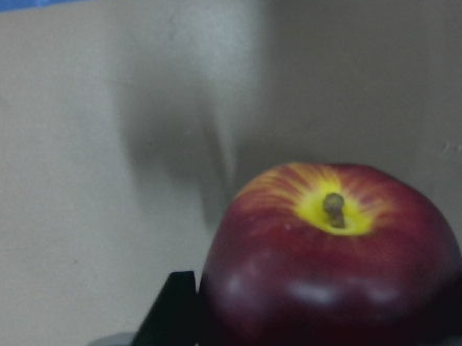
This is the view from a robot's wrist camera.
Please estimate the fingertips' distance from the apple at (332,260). It measures 3.5cm.
